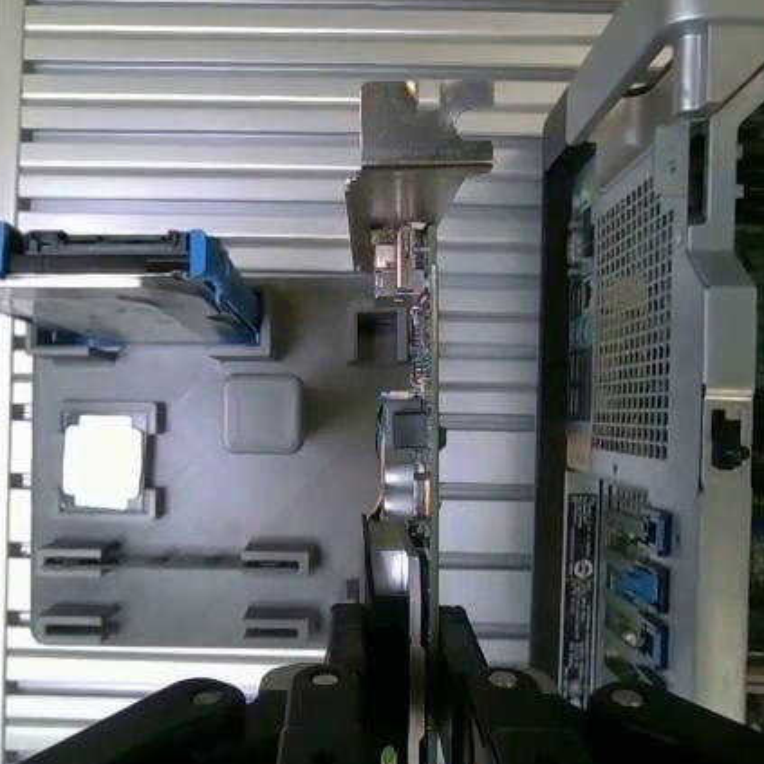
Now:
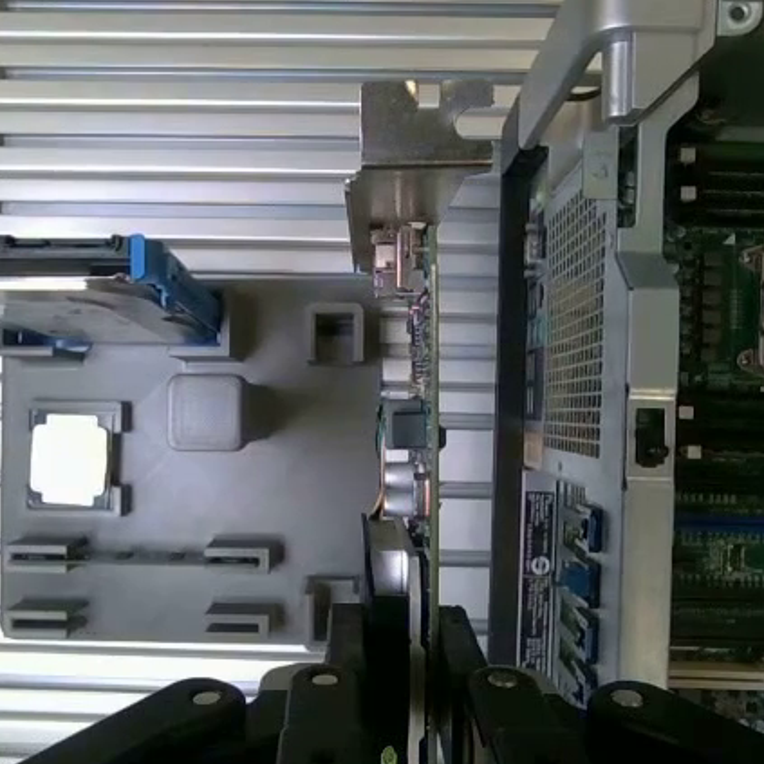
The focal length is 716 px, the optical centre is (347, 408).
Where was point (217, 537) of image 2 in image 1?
[254, 540]
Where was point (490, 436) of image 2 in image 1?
[530, 437]
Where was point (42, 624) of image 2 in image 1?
[75, 629]
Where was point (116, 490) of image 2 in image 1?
[151, 493]
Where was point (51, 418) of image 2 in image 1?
[84, 419]
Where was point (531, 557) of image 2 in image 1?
[574, 560]
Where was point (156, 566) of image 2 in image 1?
[191, 570]
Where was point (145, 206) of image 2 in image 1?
[170, 203]
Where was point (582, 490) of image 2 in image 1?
[640, 492]
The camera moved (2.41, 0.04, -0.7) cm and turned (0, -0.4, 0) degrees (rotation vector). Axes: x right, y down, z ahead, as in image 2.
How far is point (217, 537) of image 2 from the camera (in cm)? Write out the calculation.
Same point in image 1: (254, 540)
Lens distortion: small
Corrected for the turn = (254, 540) rotated by (0, 0.4, 0) degrees = (259, 540)
Shift in x = 259 - 217 = 42 px
Pixels from centre = 259 - 347 = -88 px
Depth = (focal length * move right - pixels from centre * move ahead) / shift = (716 * 2.41 - (-88) * (-0.7)) / 42 = (1725.56 - 61.6) / 42 = 1663.96 / 42 = 39.6 cm
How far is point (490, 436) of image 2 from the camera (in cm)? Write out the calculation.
Same point in image 1: (530, 437)
Lens distortion: small
Corrected for the turn = (530, 437) rotated by (0, 0.4, 0) degrees = (535, 437)
Shift in x = 535 - 490 = 45 px
Pixels from centre = 535 - 347 = 188 px
Depth = (focal length * move right - pixels from centre * move ahead) / shift = (716 * 2.41 - 188 * (-0.7)) / 45 = (1725.56 - (-131.6)) / 45 = 1857.16 / 45 = 41.3 cm
